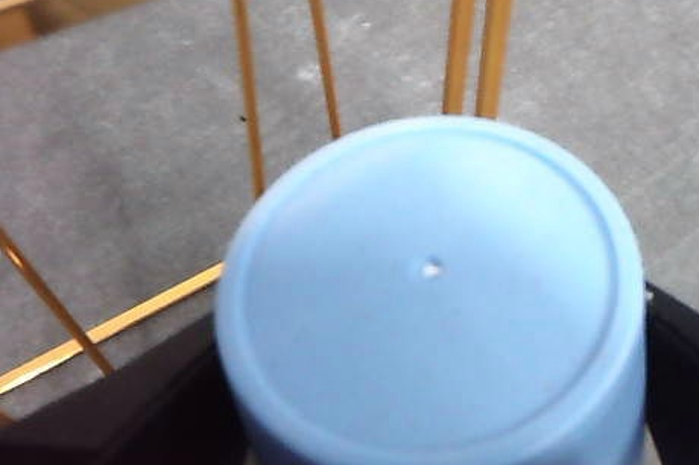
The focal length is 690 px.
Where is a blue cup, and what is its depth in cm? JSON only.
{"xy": [429, 313], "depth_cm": 8.5}
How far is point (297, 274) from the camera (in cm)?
9.0
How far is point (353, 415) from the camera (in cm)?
7.7
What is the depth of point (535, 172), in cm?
9.9
